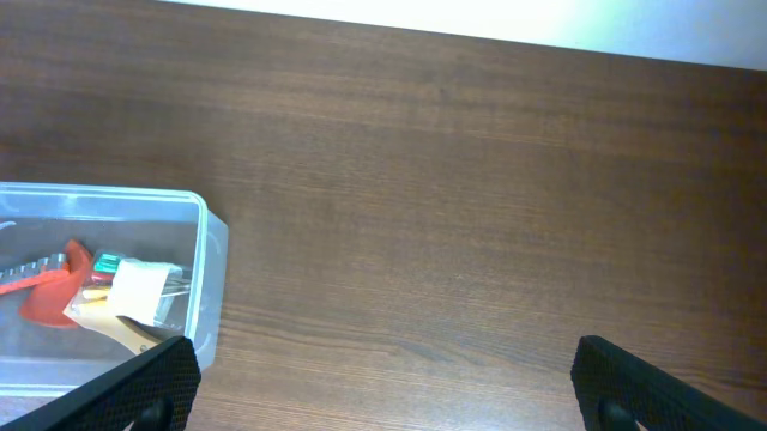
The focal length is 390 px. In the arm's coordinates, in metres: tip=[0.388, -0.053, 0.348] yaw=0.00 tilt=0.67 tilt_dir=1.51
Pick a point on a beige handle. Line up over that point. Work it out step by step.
Beige handle: pixel (91, 316)
Going straight down, the gripper lands at: (366, 320)
Gap right in the picture ≈ -0.293 m
Gap up in the picture ≈ 0.001 m
Picture right, in the arm's axes = (cos(yaw), sin(yaw)) = (cos(0.00), sin(0.00)) = (1.000, 0.000)
Picture up, in the arm's axes = (-sin(yaw), cos(yaw)) = (0.000, 1.000)
Move = gap right * picture right + gap up * picture up = -0.293 * (1.000, 0.000) + 0.001 * (0.000, 1.000) = (-0.293, 0.001) m
New position = tip + move = (0.388, -0.053) + (-0.293, 0.001) = (0.095, -0.052) m
Length of the move = sqrt((-0.293)^2 + 0.001^2) = 0.293 m
Lined up before the move (within 0.02 m)? 0.293 >= 0.02, so no
